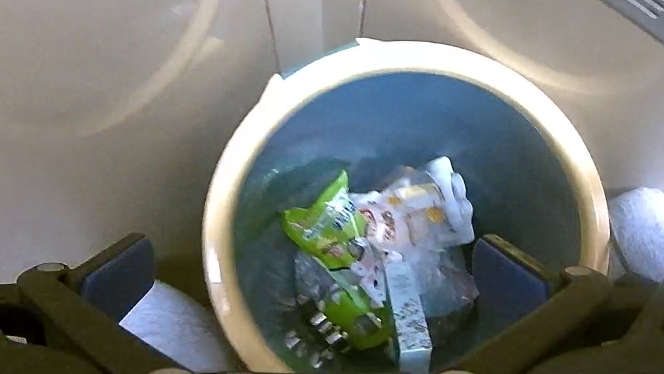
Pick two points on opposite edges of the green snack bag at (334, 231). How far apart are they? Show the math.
True size: about 6.8 cm
Endpoints: (314, 201), (354, 260)
Apparent size = sqrt((354 - 314)^2 + (260 - 201)^2) = 71 px
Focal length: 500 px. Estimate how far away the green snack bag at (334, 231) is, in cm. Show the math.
Depth = focal length * true size / apparent size = 500 * 6.8 / 71 = 47.9 cm
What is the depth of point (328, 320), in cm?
44.9
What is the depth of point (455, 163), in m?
0.467
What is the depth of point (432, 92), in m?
0.388
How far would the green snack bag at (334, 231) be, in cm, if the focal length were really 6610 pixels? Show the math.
Depth = focal length * true size / apparent size = 6610 * 6.8 / 71 = 633.1 cm
